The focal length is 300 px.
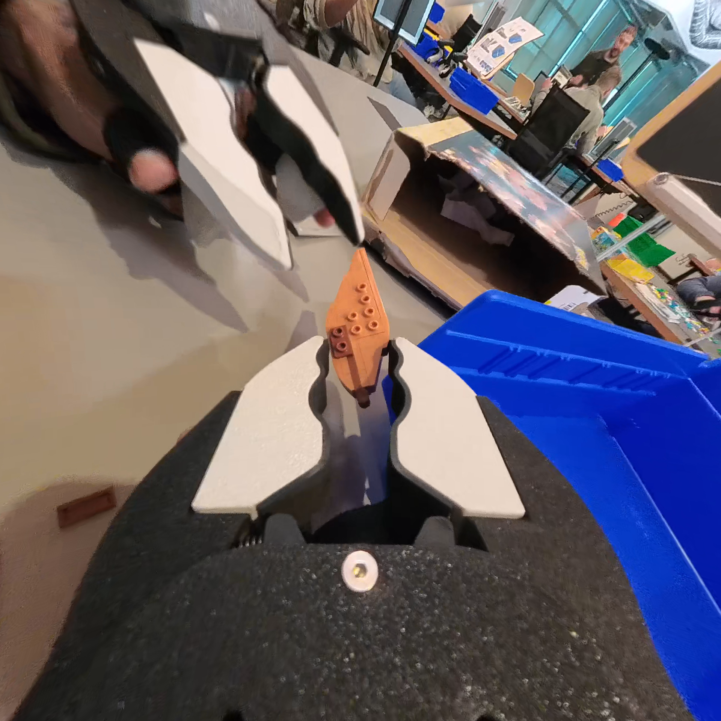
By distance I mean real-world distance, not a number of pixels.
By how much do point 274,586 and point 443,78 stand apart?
9.452 ft

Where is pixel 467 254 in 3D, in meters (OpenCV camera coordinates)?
(0.137, -0.136, 0.387)

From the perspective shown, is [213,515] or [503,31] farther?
[503,31]

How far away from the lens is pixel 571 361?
7.55 inches

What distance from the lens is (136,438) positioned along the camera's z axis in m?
0.13

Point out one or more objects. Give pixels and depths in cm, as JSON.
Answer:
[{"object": "grey tabletop", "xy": [97, 331], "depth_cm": 15.0}, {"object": "orange brick-built wedge assembly", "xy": [356, 323], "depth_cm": 13.9}, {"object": "open cardboard box", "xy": [468, 218], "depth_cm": 42.5}, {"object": "small dark brown plate", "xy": [338, 340], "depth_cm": 13.6}]

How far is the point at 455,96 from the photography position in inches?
74.02

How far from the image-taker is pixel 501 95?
3.77 m

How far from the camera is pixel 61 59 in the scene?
13.6cm

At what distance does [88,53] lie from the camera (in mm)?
108

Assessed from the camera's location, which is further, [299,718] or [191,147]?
[191,147]

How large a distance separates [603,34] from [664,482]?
7.80 meters

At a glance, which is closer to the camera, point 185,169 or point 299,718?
point 299,718

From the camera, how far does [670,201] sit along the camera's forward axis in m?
0.34

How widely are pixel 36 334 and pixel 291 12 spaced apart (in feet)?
7.13

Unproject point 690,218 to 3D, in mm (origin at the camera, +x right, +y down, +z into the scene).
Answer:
(357, -154, 328)

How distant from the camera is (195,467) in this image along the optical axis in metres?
0.07

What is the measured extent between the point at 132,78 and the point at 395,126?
0.59 meters
